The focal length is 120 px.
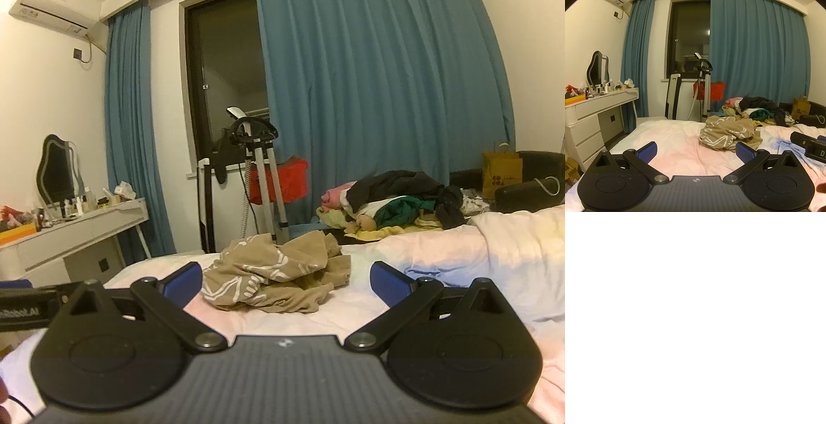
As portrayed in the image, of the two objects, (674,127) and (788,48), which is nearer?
(674,127)

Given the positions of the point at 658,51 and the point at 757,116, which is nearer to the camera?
the point at 757,116

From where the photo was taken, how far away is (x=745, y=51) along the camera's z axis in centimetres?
139.2

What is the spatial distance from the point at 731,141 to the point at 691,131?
224mm

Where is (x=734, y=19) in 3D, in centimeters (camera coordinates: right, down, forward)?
(51.5, -129.3, 126.6)

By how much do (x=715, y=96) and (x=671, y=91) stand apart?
0.473m

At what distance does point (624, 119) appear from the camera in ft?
5.719

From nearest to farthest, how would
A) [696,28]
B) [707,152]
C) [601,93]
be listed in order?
[707,152] < [601,93] < [696,28]

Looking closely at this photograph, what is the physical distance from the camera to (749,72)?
1.474m

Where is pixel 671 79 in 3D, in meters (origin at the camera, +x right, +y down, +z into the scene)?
(-0.283, -0.384, 1.335)

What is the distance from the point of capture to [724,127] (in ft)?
1.509

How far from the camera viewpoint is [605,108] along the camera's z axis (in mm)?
1008

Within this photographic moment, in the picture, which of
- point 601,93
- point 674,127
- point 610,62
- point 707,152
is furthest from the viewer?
point 610,62

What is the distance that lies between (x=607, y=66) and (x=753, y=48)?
201.7 centimetres

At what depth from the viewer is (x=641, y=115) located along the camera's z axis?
69.71 inches

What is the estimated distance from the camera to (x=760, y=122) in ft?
3.707

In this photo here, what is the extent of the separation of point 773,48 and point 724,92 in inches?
39.28

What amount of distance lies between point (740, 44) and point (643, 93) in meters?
1.540

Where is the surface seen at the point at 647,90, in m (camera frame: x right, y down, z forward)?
(-0.768, -0.364, 1.770)

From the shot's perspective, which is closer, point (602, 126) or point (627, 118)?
point (602, 126)

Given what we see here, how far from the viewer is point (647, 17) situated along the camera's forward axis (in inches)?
53.48

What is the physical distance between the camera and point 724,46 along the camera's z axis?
138.2 cm

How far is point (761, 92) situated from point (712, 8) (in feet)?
4.516
